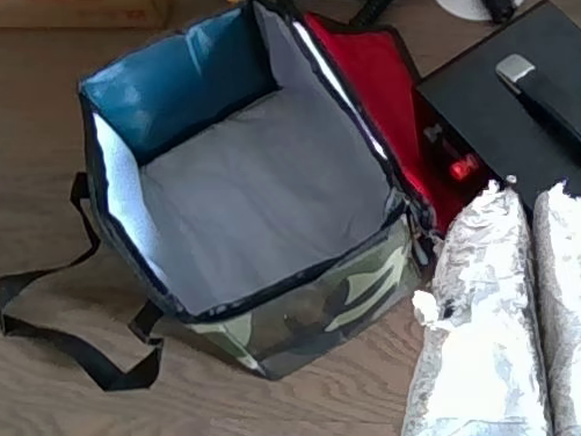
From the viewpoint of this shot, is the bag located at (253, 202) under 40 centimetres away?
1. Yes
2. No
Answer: 2
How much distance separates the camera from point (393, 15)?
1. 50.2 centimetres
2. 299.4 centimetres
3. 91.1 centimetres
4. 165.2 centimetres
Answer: 3
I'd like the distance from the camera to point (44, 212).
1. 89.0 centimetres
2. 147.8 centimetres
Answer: 1
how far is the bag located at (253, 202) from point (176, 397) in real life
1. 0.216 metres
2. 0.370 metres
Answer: 1
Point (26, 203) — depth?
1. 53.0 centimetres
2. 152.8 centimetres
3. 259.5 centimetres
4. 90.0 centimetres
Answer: 4
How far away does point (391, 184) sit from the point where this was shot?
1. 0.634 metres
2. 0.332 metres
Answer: 1
